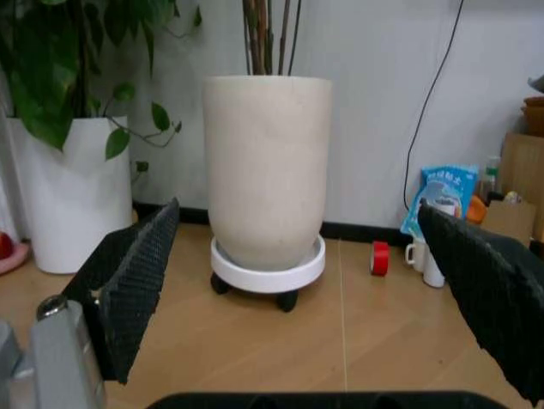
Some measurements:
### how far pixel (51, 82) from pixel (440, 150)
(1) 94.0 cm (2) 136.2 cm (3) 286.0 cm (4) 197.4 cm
(2)

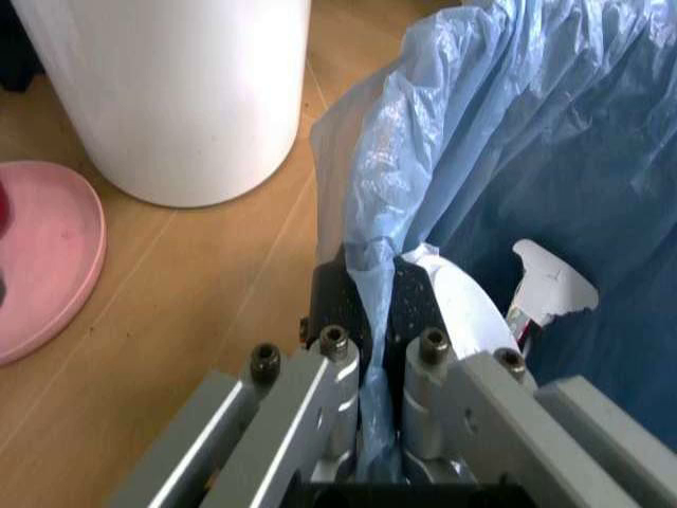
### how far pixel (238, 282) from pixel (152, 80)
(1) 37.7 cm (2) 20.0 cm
(2)

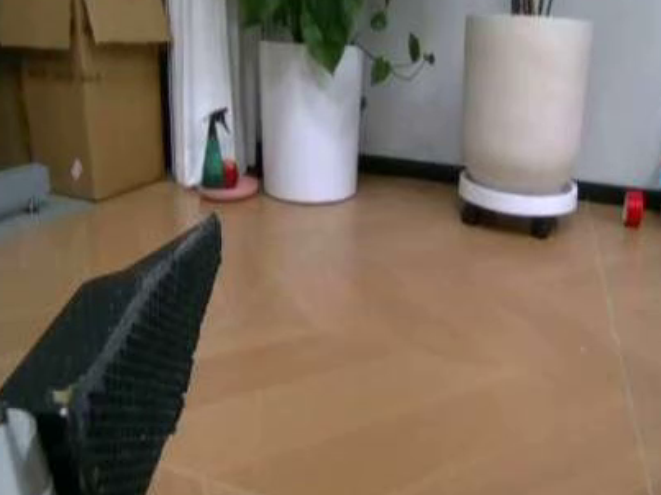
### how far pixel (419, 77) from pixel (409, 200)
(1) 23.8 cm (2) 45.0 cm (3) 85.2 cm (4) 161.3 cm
(2)

